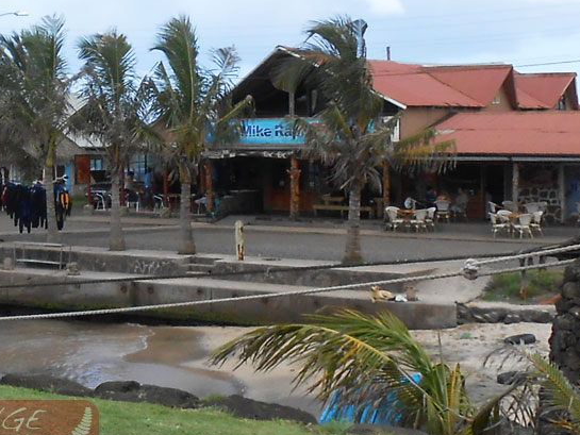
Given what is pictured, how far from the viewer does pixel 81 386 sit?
12053 mm

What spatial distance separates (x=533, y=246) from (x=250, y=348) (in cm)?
1586

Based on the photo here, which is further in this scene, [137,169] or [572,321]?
[137,169]

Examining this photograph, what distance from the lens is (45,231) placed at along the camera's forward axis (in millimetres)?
31122

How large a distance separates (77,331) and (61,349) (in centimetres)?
244

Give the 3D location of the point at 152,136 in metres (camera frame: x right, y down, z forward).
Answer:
(-3.49, -2.06, 23.63)

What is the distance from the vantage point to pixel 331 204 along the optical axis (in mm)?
31970

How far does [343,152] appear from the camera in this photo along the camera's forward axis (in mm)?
21106

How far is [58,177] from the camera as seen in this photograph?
1766 inches

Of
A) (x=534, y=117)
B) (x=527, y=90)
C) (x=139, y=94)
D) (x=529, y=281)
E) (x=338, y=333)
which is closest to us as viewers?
(x=338, y=333)

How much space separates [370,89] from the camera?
20.5 metres

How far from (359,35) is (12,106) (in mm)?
10706

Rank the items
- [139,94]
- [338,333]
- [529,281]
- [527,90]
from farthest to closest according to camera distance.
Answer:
1. [527,90]
2. [139,94]
3. [529,281]
4. [338,333]

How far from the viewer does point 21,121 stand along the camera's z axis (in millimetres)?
25913

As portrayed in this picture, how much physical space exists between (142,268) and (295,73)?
6.38 m

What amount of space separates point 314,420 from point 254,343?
7.64 ft

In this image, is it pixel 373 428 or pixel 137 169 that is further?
pixel 137 169

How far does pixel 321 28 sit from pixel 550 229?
35.4 feet

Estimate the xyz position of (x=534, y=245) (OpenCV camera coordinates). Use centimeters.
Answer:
(615, 70, 2313)

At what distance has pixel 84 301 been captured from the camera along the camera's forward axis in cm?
2371

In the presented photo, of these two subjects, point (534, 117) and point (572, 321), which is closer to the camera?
point (572, 321)

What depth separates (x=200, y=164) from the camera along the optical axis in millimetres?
33787

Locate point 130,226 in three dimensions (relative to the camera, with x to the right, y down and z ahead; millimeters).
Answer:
(-5539, 293, 32330)
